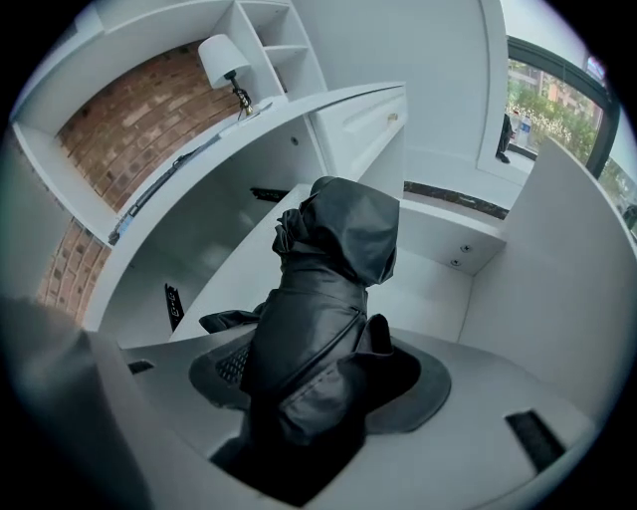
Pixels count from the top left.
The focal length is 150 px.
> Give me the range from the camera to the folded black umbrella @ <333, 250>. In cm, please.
about 9.3 centimeters
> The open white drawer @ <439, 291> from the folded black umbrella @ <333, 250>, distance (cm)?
about 16.6 centimeters
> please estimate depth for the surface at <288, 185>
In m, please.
about 0.267 meters
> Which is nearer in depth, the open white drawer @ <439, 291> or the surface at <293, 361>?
the surface at <293, 361>
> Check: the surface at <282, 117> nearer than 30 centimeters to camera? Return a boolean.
true
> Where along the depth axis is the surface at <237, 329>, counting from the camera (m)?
about 0.081 meters
